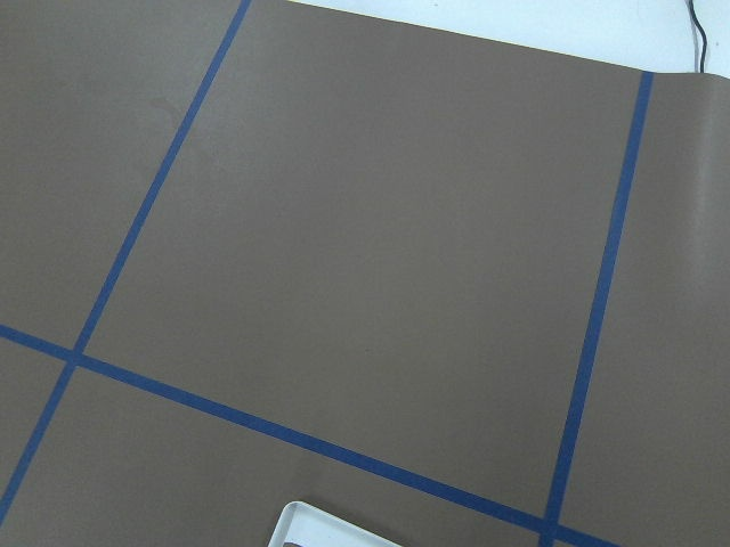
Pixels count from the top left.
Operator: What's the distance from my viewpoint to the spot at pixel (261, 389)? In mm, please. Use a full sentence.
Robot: The camera sees the spot at pixel (261, 389) at a depth of 429 millimeters.
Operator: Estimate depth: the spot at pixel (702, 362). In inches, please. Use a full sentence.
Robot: The camera is separated from the spot at pixel (702, 362) by 15.7 inches.
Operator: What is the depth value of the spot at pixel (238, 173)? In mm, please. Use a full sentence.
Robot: From the viewpoint of this photo, the spot at pixel (238, 173) is 491 millimeters away.
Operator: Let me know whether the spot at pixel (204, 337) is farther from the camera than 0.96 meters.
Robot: no
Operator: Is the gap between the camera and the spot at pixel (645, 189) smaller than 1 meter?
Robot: yes
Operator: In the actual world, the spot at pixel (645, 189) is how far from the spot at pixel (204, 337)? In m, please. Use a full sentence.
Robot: Taking depth into account, the spot at pixel (645, 189) and the spot at pixel (204, 337) are 0.390 meters apart.
